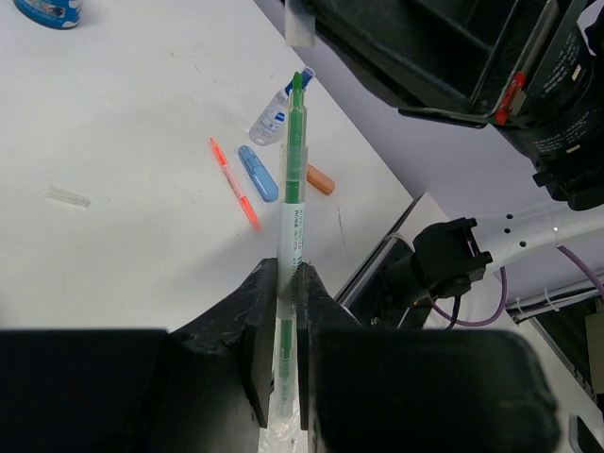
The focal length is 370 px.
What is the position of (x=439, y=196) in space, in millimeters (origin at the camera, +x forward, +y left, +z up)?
(747, -277, 67)

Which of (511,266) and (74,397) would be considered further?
(511,266)

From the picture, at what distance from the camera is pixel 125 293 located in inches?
12.97

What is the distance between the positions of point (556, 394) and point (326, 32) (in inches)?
32.98

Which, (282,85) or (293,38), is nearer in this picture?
(293,38)

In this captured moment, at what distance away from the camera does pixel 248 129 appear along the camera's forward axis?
532 mm

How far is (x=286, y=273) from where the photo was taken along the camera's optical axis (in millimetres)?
137

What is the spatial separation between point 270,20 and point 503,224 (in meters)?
0.613

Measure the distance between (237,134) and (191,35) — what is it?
187mm

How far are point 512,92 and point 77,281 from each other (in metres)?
0.334

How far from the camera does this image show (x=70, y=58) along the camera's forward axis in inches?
16.16

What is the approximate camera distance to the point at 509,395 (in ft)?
0.100

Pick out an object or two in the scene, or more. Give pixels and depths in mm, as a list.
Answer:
- orange pen (234,183): 463 mm
- thin green pen (294,179): 132 mm

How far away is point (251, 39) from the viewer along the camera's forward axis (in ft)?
2.148

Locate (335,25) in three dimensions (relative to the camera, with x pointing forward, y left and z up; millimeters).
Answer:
(122, -11, 68)

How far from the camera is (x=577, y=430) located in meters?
0.672

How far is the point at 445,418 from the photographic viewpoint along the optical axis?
2.9 cm

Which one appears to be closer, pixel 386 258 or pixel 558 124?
pixel 558 124
